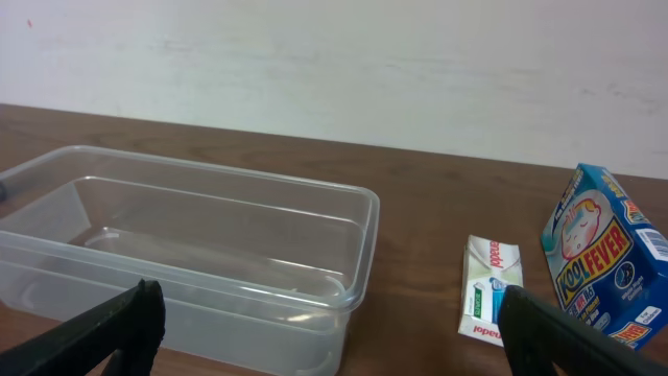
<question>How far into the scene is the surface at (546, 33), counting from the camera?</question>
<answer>~487 mm.</answer>
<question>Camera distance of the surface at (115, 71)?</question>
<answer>~644 mm.</answer>
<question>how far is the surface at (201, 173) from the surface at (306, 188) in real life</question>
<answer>~103 mm.</answer>
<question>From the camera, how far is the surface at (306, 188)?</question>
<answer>~301 mm.</answer>
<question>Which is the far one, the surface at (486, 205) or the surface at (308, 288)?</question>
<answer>The surface at (486, 205).</answer>
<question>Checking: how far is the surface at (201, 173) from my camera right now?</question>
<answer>~321 mm.</answer>
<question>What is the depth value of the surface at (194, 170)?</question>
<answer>~321 mm.</answer>
